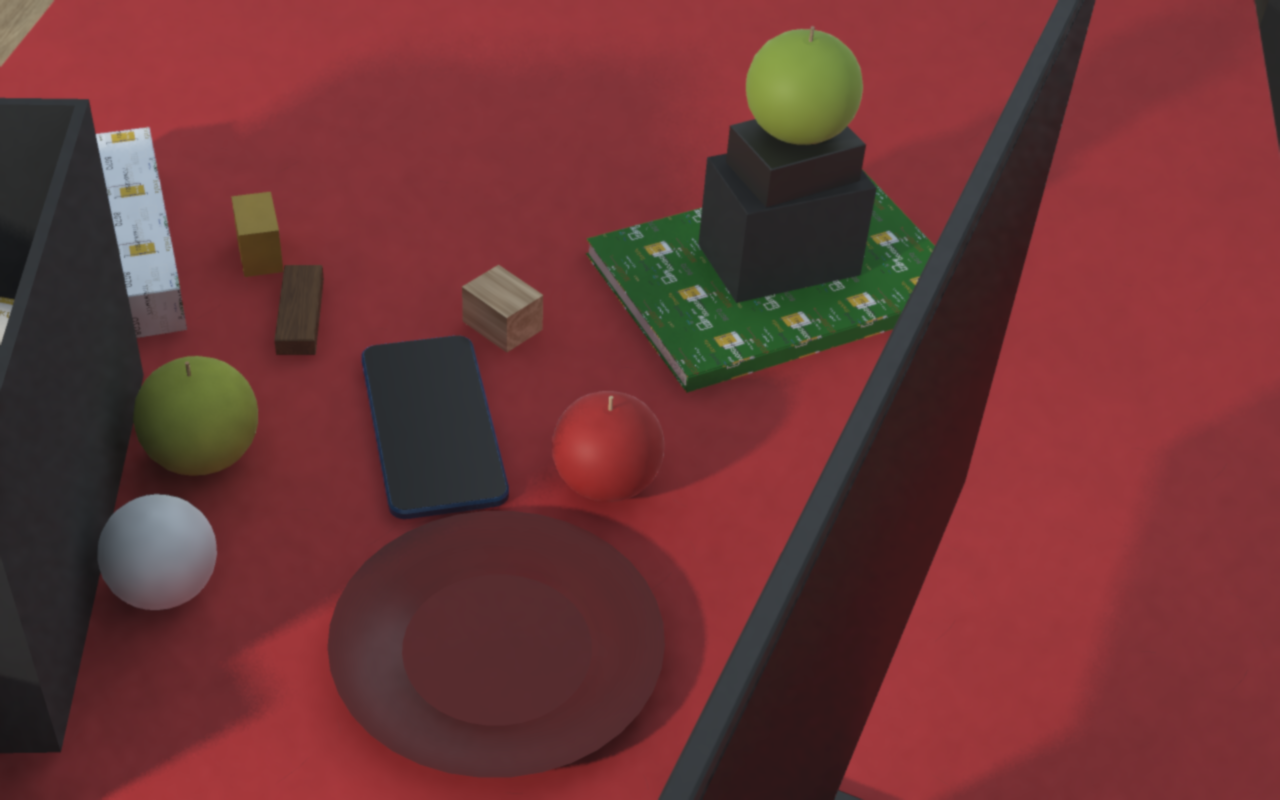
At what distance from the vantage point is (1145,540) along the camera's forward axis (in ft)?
3.59

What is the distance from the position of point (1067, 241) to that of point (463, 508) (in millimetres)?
530

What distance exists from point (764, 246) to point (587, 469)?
0.23 metres

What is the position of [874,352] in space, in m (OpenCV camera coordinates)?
(0.165, -0.033, 1.210)

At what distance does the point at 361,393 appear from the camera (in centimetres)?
115.2

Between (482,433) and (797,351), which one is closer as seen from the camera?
(482,433)

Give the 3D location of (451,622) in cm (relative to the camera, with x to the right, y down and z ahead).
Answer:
(-11.1, 13.1, 101.2)

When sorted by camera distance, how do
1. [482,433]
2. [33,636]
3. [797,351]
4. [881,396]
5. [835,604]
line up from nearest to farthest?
[881,396]
[835,604]
[33,636]
[482,433]
[797,351]

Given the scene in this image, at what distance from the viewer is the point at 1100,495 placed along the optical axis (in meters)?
1.12

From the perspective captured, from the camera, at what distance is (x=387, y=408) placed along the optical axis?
1132 mm

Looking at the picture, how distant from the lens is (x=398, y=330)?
3.934 ft

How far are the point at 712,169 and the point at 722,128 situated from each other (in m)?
0.20

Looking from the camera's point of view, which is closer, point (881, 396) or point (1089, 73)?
point (881, 396)

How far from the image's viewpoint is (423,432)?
1.12 meters

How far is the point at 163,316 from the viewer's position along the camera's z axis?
1173 mm

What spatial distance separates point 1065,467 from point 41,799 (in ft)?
2.17

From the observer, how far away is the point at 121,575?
0.97m
